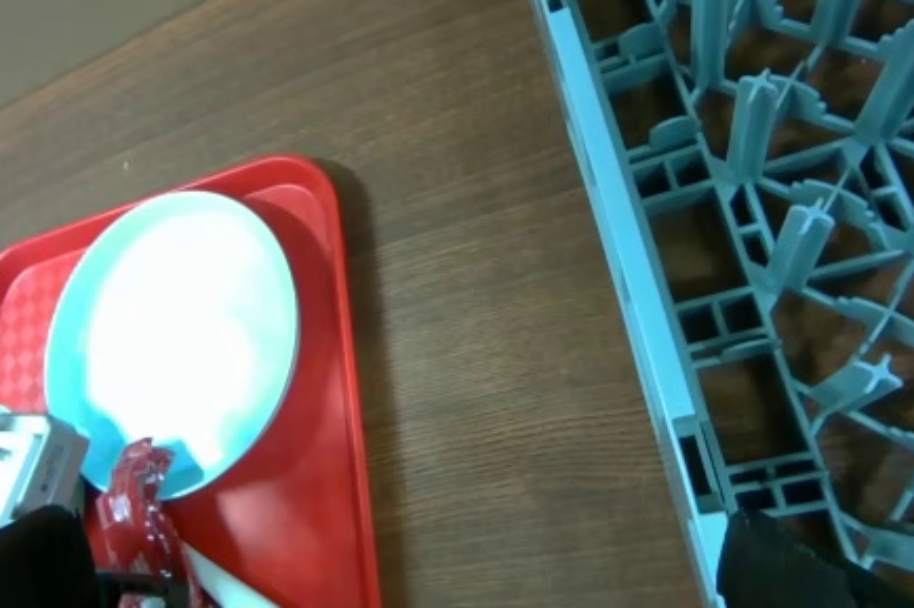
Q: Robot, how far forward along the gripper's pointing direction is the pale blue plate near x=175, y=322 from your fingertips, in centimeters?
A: ~30.4 cm
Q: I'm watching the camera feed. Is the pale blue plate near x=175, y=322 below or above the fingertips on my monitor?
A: Above
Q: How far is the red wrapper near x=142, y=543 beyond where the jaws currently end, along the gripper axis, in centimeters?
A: ~20.2 cm
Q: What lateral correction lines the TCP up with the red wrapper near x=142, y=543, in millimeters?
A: Left 139 mm
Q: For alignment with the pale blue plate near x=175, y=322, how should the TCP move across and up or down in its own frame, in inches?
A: Left 5.5 in, down 4.8 in
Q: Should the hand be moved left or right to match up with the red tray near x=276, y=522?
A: Left
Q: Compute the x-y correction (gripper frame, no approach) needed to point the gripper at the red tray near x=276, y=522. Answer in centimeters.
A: Left 6.7 cm, down 19.3 cm
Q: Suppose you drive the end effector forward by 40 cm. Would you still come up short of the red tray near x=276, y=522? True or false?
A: False
